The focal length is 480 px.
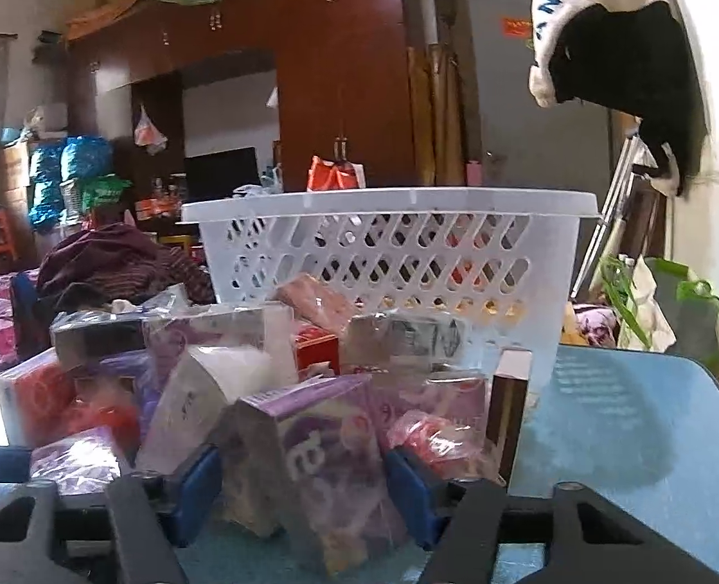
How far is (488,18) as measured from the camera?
94.77 inches

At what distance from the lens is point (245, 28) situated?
8.310 ft

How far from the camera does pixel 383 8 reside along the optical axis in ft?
7.489

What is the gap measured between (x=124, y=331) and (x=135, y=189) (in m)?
3.289

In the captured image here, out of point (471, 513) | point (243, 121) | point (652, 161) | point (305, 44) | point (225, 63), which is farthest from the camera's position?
point (243, 121)

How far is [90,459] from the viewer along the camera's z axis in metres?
0.156

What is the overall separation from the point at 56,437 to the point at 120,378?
1.98 inches

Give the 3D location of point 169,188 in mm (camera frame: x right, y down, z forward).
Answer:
(-1332, -767, 3192)

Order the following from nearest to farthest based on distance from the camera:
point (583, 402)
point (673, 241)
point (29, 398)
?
point (29, 398)
point (583, 402)
point (673, 241)

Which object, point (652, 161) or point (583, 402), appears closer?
point (583, 402)

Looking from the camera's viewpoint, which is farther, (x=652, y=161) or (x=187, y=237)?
(x=187, y=237)

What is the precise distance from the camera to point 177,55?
2715mm

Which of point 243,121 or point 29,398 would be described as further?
point 243,121

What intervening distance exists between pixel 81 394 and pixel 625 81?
54.65 inches

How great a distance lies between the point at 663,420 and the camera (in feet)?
0.811

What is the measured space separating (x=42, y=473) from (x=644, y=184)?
184.7 centimetres

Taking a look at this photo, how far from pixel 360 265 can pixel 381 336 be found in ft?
0.254

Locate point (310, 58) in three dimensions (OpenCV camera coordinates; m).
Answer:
(-0.242, -1.320, 2.467)

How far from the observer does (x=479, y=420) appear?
0.643ft

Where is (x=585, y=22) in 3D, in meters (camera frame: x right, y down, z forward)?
(0.633, -0.750, 1.060)

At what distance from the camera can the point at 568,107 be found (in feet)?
7.873

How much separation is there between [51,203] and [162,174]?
0.850 meters

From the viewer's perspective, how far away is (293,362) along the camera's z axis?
0.194 m
